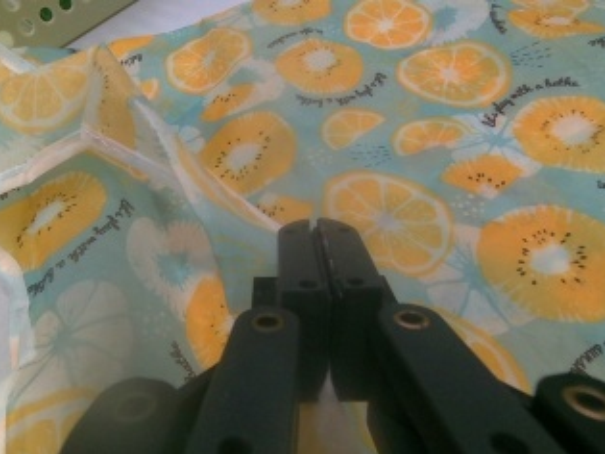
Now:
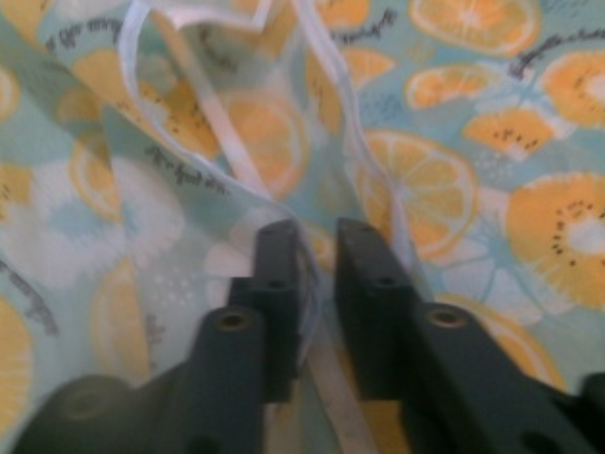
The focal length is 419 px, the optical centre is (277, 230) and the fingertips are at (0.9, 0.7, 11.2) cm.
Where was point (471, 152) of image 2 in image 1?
[448, 195]
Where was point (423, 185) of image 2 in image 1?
[409, 220]
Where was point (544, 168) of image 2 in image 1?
[512, 203]
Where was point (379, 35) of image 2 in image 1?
[370, 95]
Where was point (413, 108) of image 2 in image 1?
[400, 155]
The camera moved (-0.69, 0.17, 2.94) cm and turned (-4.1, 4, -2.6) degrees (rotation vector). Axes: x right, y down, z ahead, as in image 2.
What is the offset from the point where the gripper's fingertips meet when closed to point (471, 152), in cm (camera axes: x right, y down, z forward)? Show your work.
In image 1: (448, 195)
Lens distortion: small
Corrected for the turn = (448, 195) rotated by (4.1, -4, 2.6) degrees = (418, 173)
Shift in x = 418 - 471 = -53 px
Pixels from centre = 418 - 277 = 141 px
Depth = (focal length * move right - pixels from centre * move ahead) / shift = (419 * (-0.69) - 141 * 2.94) / (-53) = (-289.11 - 414.54) / (-53) = -703.65 / (-53) = 13.3 cm
Right of the camera = (x - centre x) * depth / focal length = (471 - 277) * 13.3 / 419 = 6.2 cm
Down from the camera = (y - centre y) * depth / focal length = (152 - 230) * 13.3 / 419 = -2.5 cm
From the fingertips = (right, down, depth) - fingertips = (6.2, -2.5, 13.3) - (0.9, 0.7, 11.2) = (5.3, -3.2, 2.1) cm
If I closed now, would that point be between the fingertips? no
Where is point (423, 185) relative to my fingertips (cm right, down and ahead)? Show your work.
In image 1: (409, 220)
Lens distortion: small
Corrected for the turn = (409, 220) rotated by (4.1, -4, 2.6) degrees = (379, 196)
Shift in x = 379 - 423 = -44 px
Pixels from centre = 379 - 277 = 102 px
Depth = (focal length * move right - pixels from centre * move ahead) / shift = (419 * (-0.69) - 102 * 2.94) / (-44) = (-289.11 - 299.88) / (-44) = -588.99 / (-44) = 13.4 cm
Right of the camera = (x - centre x) * depth / focal length = (423 - 277) * 13.4 / 419 = 4.7 cm
Down from the camera = (y - centre y) * depth / focal length = (185 - 230) * 13.4 / 419 = -1.4 cm
From the fingertips = (right, down, depth) - fingertips = (4.7, -1.4, 13.4) - (0.9, 0.7, 11.2) = (3.8, -2.1, 2.2) cm
If I closed now, would that point be between the fingertips? no
